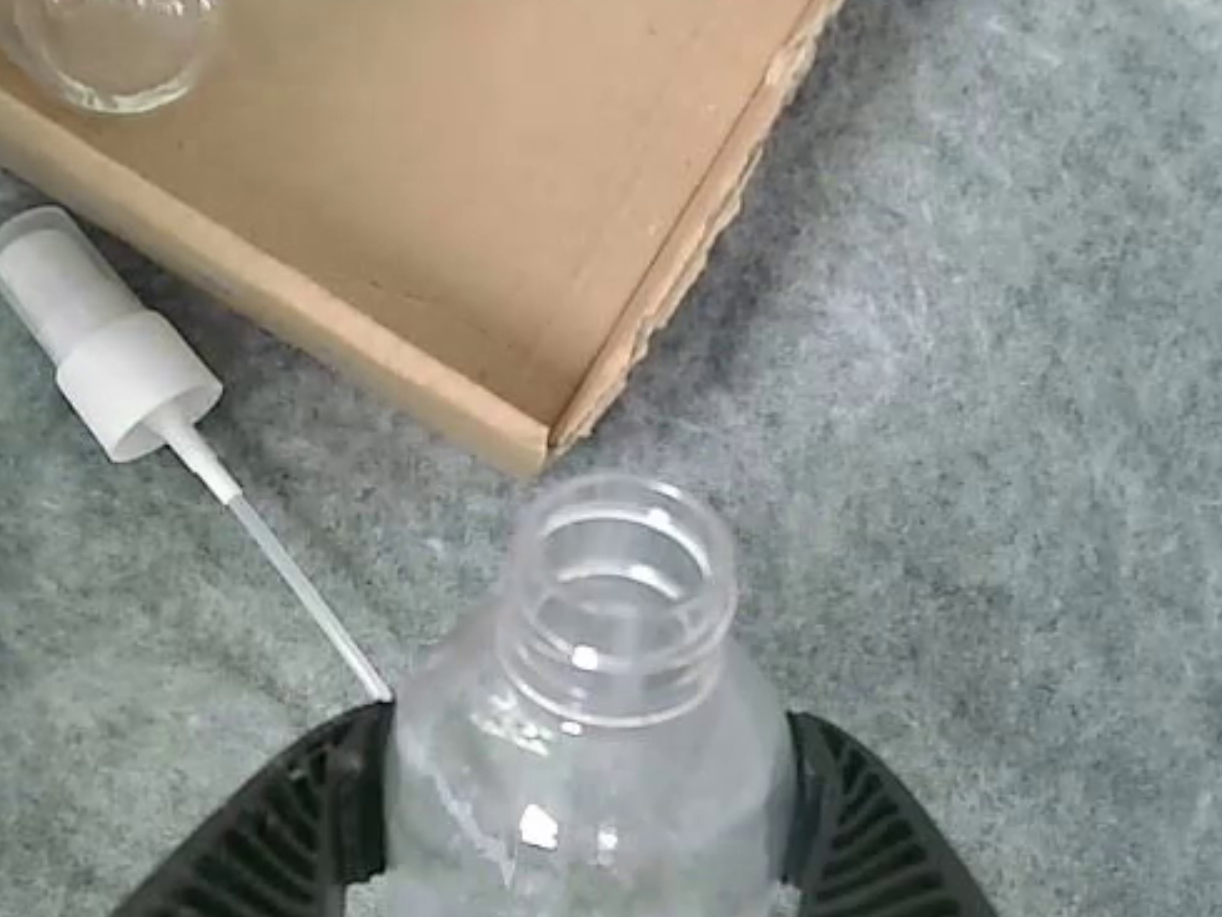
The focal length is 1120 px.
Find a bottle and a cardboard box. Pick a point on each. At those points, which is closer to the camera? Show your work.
Bottle: at (593, 775), depth ≈ 11.9 cm
Cardboard box: at (461, 178), depth ≈ 21.4 cm
Compare the depths: 11.9 < 21.4
Closer to the camera: bottle
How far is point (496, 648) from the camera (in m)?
0.122
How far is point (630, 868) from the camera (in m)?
0.121
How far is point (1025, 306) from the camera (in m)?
0.226
